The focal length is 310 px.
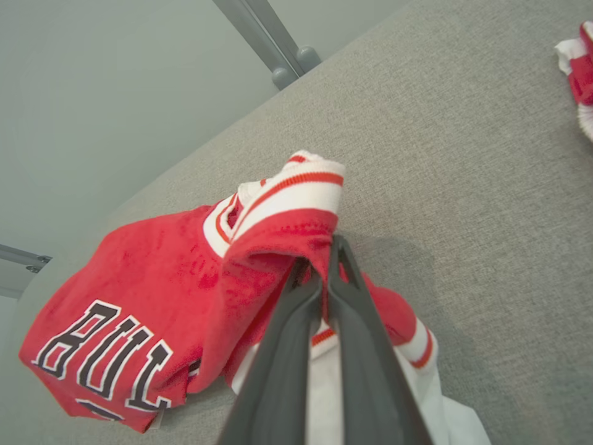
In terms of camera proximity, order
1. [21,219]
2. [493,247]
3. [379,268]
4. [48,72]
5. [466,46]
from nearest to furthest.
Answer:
[493,247] < [379,268] < [466,46] < [48,72] < [21,219]

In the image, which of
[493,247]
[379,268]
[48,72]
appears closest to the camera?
[493,247]

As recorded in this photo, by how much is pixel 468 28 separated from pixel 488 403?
0.823 ft

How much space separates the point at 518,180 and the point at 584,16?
0.125 metres

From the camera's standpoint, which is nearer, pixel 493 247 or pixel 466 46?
pixel 493 247

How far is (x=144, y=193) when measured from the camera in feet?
1.339

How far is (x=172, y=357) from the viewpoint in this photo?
0.163 m

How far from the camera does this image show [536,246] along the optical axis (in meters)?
0.140

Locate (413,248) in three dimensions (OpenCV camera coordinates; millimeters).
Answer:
(68, 15, 173)

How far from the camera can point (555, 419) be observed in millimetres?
114

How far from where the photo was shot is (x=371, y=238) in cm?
18.9

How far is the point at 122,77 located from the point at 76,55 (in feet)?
0.243

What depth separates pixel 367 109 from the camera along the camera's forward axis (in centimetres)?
23.9

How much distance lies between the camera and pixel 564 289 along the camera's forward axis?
0.418 ft

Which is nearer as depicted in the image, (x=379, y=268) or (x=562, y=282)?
(x=562, y=282)

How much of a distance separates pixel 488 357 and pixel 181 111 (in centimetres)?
66.1

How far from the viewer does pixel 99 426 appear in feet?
0.844

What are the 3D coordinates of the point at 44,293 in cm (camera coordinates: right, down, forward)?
(-37.6, 10.6, 46.1)

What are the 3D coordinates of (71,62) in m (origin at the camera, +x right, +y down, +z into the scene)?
(-0.390, -0.277, 0.529)

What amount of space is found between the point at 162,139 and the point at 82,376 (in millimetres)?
600

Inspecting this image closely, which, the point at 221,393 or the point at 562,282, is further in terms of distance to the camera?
the point at 221,393

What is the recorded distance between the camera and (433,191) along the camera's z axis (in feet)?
0.588

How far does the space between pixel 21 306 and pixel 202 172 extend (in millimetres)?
442
